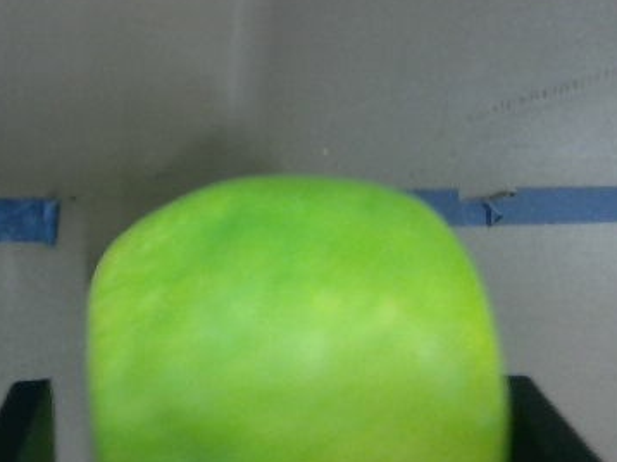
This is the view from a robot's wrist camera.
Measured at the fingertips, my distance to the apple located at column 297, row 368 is 0.02 m.
